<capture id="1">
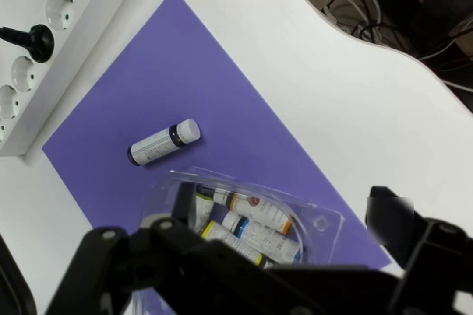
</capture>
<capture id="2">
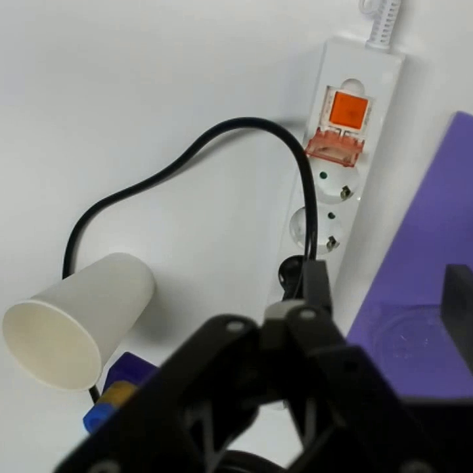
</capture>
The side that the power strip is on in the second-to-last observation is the left.
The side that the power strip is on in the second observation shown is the right.
